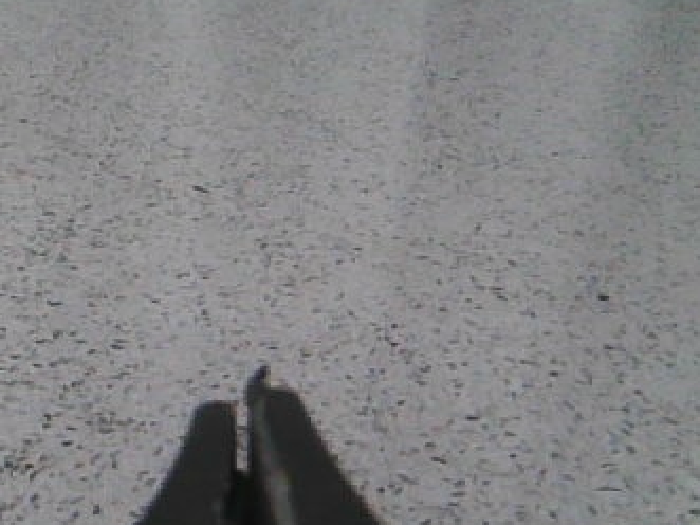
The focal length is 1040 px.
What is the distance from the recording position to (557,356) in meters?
0.278

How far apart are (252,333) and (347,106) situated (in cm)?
15.9

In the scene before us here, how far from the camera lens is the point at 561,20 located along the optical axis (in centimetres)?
52.5

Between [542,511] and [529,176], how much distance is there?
0.163 metres

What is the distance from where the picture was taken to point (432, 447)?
0.792 ft

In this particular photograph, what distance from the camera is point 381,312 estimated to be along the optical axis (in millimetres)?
285

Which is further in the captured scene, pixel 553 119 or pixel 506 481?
pixel 553 119

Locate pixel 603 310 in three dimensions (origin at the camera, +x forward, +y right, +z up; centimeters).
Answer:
(30.0, 6.9, -1.3)

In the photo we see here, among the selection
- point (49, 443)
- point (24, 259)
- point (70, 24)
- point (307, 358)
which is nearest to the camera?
point (49, 443)

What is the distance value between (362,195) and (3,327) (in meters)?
0.130

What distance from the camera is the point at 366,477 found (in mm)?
231

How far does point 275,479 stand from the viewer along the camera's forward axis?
94 millimetres

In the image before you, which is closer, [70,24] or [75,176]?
[75,176]

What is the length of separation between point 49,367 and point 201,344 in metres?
0.038

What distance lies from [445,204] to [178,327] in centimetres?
11.2

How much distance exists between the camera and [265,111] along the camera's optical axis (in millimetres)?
393

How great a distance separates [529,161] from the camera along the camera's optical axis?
0.379m

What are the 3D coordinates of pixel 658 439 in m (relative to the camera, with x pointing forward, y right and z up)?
(0.255, 0.070, -0.040)

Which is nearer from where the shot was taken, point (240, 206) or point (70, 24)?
point (240, 206)

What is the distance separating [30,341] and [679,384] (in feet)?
0.530

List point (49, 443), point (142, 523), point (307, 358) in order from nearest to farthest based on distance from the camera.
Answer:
point (142, 523) → point (49, 443) → point (307, 358)

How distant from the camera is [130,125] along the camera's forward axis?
368 mm

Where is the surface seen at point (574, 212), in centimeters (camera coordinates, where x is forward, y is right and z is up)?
(34.8, 7.2, 1.7)
